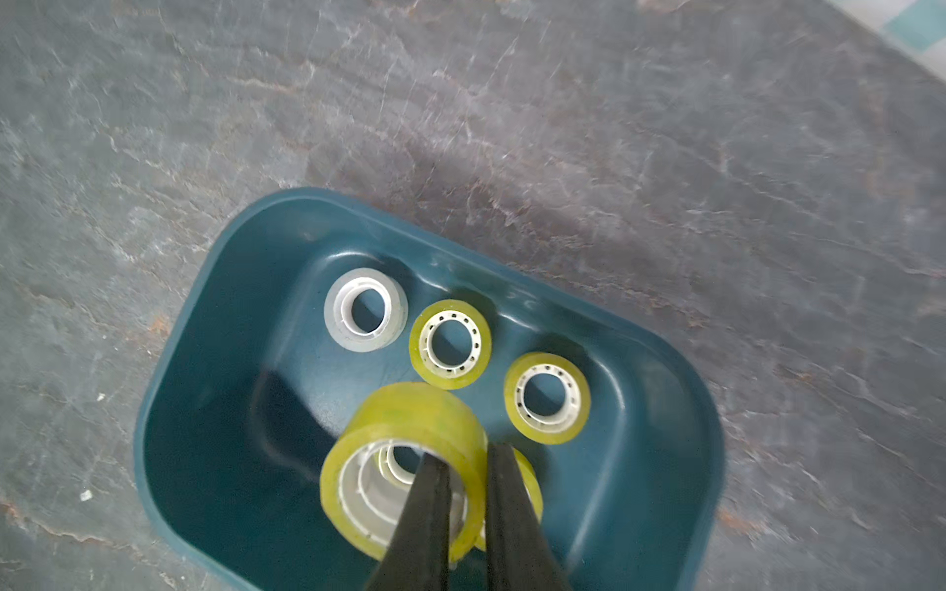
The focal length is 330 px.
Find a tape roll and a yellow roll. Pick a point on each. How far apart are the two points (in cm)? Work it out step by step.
Tape roll: pixel (557, 427), depth ≈ 18.6 cm
Yellow roll: pixel (448, 376), depth ≈ 19.3 cm
Offset in the image plane ≈ 6.6 cm
Depth offset = 19.3 - 18.6 = 0.7 cm
Straight-line distance = √(offset in the image plane² + depth offset²) = √(6.6² + 0.7²) = 6.6 cm
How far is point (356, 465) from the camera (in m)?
0.091
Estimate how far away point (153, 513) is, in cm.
14.7
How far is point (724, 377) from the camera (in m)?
0.199
